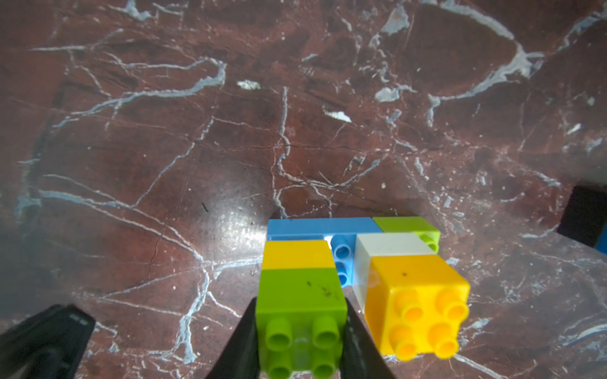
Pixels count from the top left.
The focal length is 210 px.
Relative to the camera, the orange-yellow lego brick at (416, 308) sits at a depth of 82 mm.
The estimate for the length of the yellow brick at (285, 254) is 31 mm.
The distance from the camera to the lime green brick at (302, 308) is 73 mm.
The yellow brick at (285, 254) appears at a camera distance of 98 mm.
Taking depth into account, the orange-yellow lego brick at (416, 308) and the lime green brick at (302, 308) are 45 mm apart.
